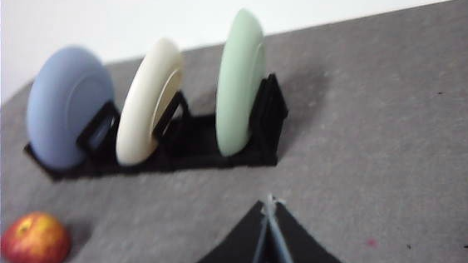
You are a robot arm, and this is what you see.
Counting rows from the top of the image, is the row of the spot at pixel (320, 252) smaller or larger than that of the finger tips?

larger

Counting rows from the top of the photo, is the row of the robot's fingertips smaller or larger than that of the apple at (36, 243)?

smaller

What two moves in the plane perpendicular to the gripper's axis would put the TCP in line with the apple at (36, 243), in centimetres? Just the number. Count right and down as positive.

(-28.3, 21.1)

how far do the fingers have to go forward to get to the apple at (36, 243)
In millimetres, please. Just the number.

260

